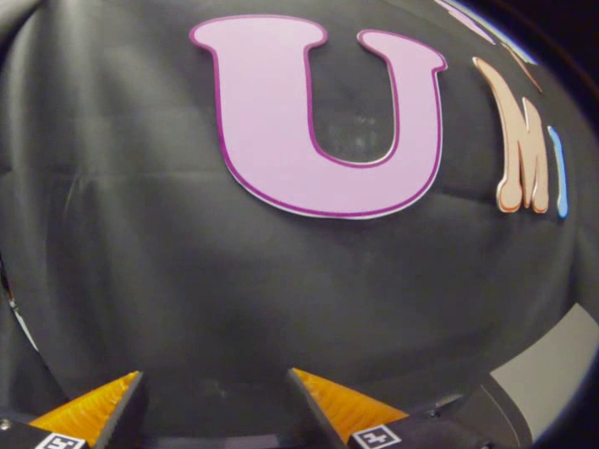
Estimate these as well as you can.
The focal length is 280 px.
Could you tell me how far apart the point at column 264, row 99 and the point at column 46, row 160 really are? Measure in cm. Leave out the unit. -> 25
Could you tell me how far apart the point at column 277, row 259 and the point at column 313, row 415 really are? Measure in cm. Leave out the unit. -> 25
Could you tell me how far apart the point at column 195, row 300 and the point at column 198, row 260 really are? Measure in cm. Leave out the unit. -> 6
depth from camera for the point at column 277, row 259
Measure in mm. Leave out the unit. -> 333
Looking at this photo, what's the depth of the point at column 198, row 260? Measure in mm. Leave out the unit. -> 308
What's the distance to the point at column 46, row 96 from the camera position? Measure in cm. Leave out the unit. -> 17
